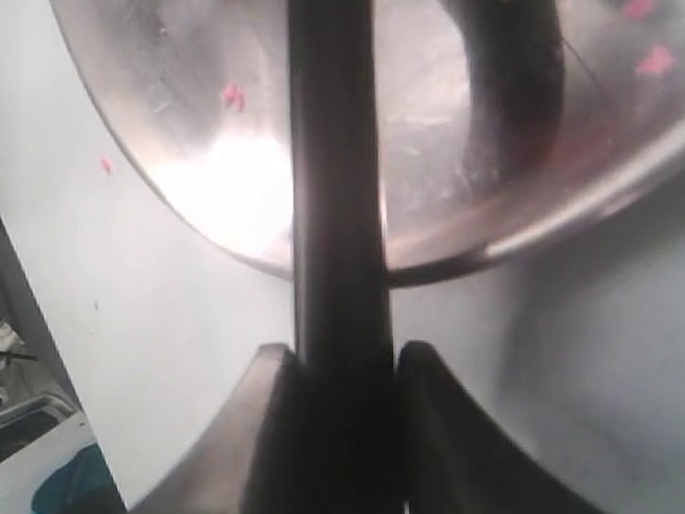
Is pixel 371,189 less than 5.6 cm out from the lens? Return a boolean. False
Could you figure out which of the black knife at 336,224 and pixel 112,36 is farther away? pixel 112,36
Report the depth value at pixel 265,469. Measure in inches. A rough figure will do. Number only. 3
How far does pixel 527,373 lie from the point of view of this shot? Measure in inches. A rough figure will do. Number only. 4
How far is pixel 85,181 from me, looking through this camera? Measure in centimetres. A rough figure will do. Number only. 26
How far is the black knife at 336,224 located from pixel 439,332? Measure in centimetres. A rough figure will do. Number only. 3
